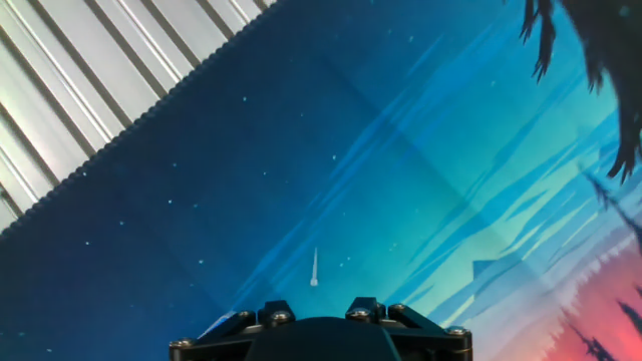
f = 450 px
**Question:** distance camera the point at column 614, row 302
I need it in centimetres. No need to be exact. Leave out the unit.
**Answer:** 40

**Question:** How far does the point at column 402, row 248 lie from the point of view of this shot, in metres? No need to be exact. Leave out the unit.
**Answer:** 0.40

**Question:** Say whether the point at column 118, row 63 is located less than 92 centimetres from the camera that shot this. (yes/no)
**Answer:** Yes.

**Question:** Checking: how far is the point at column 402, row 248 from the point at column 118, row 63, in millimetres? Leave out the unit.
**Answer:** 301

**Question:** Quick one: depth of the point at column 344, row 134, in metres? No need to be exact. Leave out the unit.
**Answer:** 0.41

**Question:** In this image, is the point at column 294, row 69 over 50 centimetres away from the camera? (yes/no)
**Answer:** No.

